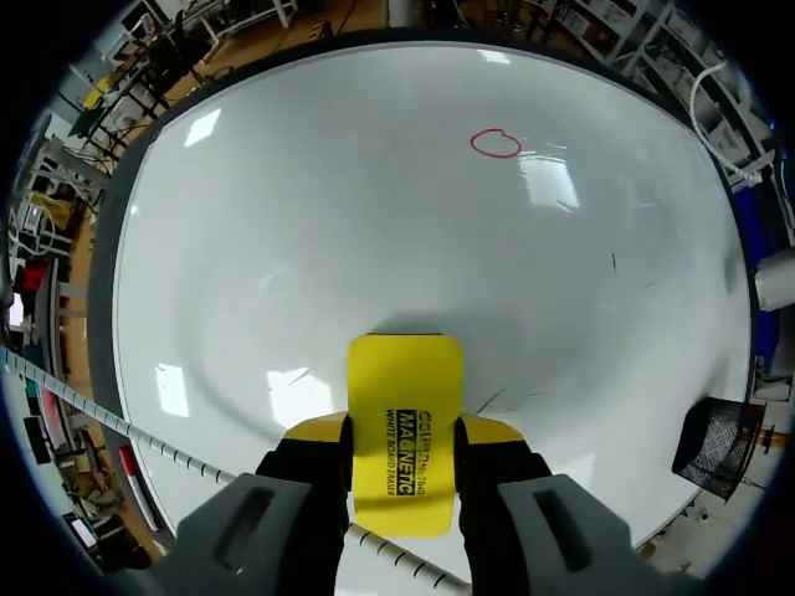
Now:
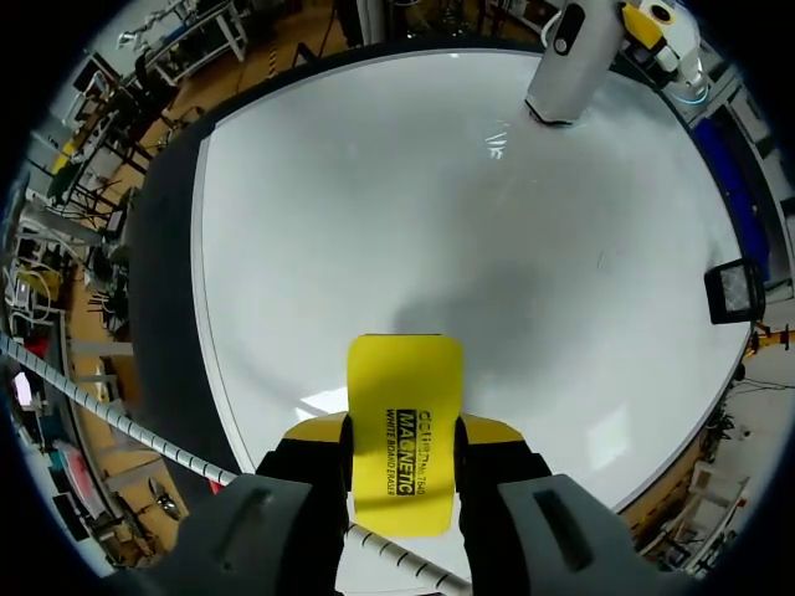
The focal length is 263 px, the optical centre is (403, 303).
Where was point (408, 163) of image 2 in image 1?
[254, 218]
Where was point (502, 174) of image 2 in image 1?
[362, 245]
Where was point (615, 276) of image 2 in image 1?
hidden
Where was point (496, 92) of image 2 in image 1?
[433, 102]
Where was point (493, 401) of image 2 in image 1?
hidden
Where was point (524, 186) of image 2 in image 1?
[390, 269]
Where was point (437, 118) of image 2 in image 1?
[319, 147]
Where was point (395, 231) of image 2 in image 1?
[219, 308]
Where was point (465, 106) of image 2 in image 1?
[368, 125]
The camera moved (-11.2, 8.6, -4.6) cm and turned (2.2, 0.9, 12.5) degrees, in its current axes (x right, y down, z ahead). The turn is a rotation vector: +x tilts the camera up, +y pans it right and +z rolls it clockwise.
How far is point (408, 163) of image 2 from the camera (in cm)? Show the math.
Same point in image 1: (254, 218)
Lens distortion: too large to triangulate
Depth by eye ≈ 19.0 cm
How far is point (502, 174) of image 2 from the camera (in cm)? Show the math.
Same point in image 1: (362, 245)
Lens distortion: too large to triangulate
Depth by eye ≈ 18.6 cm
